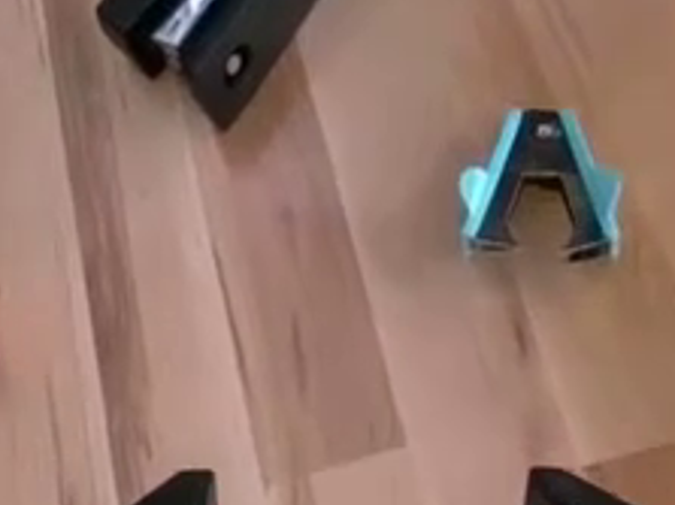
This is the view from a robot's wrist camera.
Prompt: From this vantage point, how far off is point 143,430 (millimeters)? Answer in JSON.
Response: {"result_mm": 296}

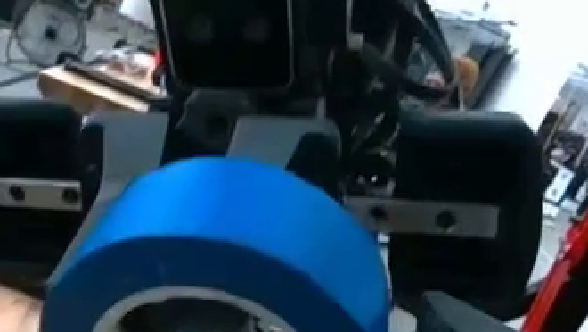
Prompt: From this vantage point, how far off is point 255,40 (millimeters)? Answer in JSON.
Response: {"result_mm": 197}

